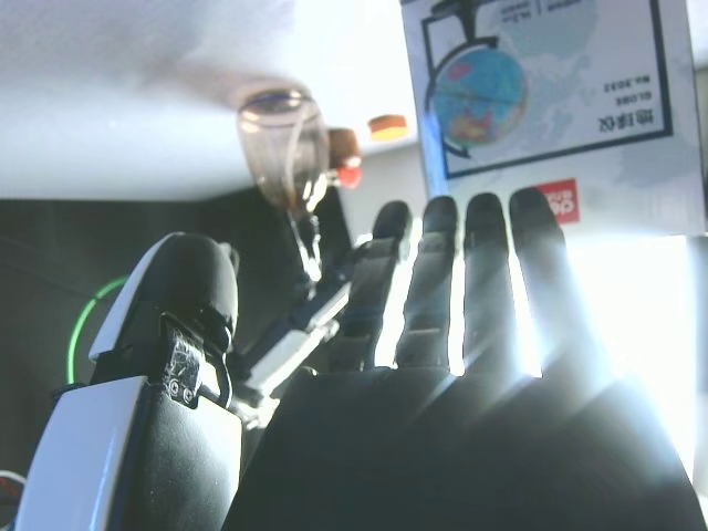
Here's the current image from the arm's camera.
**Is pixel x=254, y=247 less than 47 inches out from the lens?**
yes

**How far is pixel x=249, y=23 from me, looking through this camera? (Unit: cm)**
Roughly 17.5 centimetres from the viewpoint.

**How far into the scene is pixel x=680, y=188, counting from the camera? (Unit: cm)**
Somewhere near 16.8 centimetres.

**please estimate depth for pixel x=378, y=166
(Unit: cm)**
The camera is 60.5 centimetres from pixel x=378, y=166.

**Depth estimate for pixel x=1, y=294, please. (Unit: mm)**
Looks like 420 millimetres.

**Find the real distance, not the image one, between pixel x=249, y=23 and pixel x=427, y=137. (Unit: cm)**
Around 11.1 centimetres, point to point.

